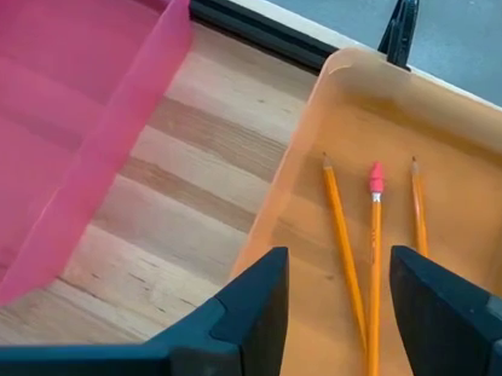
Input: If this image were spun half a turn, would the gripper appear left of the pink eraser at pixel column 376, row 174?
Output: no
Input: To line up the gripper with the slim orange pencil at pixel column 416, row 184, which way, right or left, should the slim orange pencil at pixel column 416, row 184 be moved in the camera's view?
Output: left
